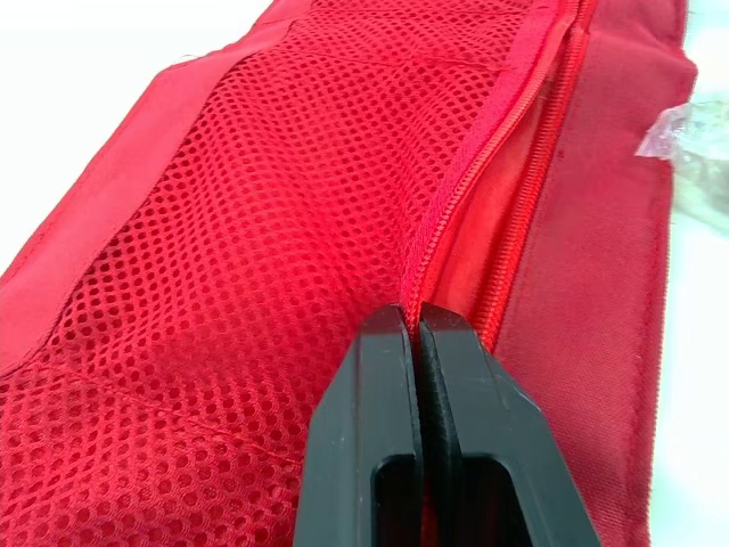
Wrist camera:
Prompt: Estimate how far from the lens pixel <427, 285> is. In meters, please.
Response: 0.093 meters

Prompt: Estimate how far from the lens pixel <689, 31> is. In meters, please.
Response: 0.147 meters

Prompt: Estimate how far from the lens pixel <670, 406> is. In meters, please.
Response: 0.088 meters

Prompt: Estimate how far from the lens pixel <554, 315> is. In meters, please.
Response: 0.100 meters

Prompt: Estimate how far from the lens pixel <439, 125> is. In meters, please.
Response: 0.121 meters

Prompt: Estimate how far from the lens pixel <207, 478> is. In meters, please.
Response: 0.084 meters

